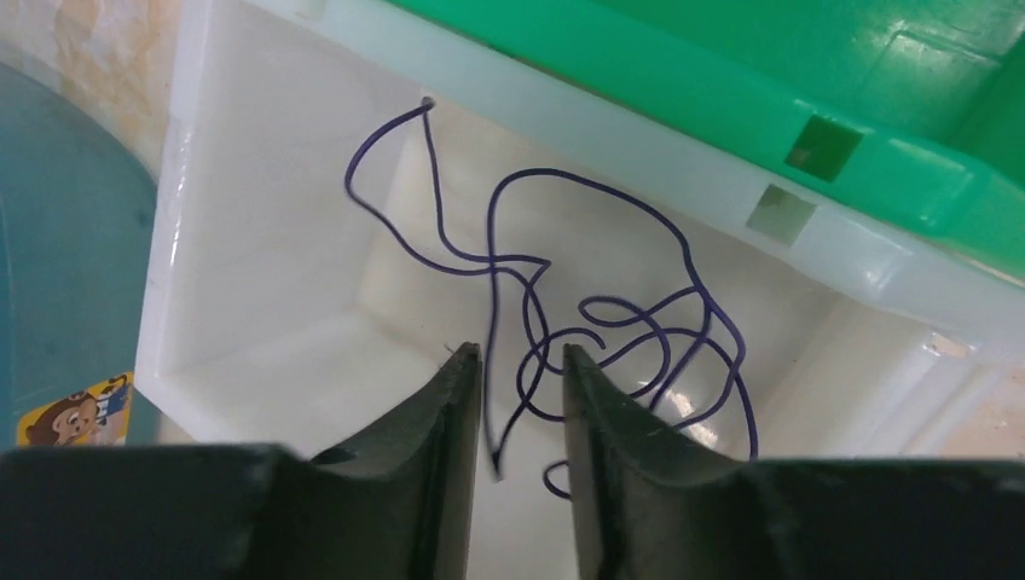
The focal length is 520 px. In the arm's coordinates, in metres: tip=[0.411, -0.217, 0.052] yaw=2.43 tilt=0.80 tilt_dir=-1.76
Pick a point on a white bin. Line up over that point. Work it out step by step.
White bin: pixel (303, 325)
Where the gripper would land: (559, 333)
Gap right in the picture ≈ -0.081 m
Gap up in the picture ≈ 0.001 m
Picture right, in the arm's axes = (cos(yaw), sin(yaw)) = (cos(2.43), sin(2.43)) = (-0.757, 0.653)
Picture up, in the arm's axes = (-sin(yaw), cos(yaw)) = (-0.653, -0.757)
Move = gap right * picture right + gap up * picture up = -0.081 * (-0.757, 0.653) + 0.001 * (-0.653, -0.757) = (0.061, -0.054) m
New position = tip + move = (0.411, -0.217) + (0.061, -0.054) = (0.472, -0.271) m
Length of the move = sqrt(0.061^2 + (-0.054)^2) = 0.081 m
Lined up before the move (within 0.02 m)? 0.081 >= 0.02, so no
